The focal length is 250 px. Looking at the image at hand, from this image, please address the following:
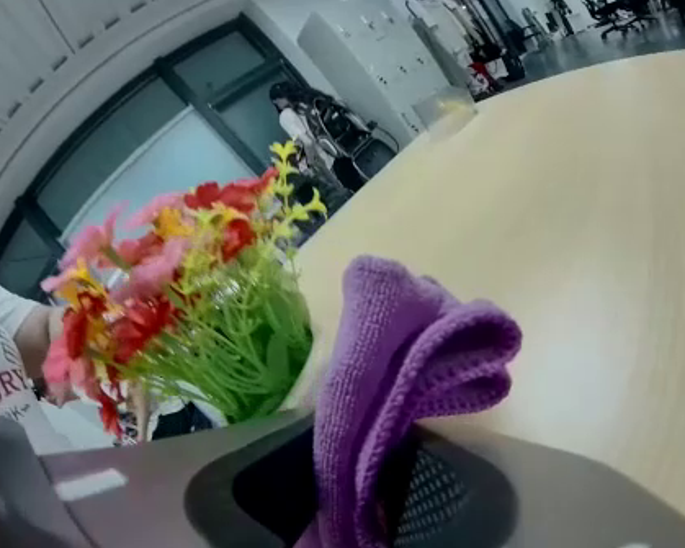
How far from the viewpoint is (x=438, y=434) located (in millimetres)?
76

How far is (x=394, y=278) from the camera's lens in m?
0.08

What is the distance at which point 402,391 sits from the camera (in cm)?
7.8

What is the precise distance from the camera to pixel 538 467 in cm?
4.5

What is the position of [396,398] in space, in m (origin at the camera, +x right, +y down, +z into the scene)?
(0.018, 0.043, 0.078)

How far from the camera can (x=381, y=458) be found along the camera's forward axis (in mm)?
76

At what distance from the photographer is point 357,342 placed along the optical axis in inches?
3.12

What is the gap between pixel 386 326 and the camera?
3.15 inches

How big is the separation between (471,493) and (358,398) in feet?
0.15

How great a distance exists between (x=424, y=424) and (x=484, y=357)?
3.6 centimetres

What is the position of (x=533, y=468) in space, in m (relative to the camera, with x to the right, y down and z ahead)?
(0.053, 0.054, 0.045)

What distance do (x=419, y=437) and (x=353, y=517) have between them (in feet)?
0.15

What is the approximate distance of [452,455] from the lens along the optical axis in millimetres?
61

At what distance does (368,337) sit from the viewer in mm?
79

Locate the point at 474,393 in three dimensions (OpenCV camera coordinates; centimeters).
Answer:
(5.7, 5.1, 9.0)
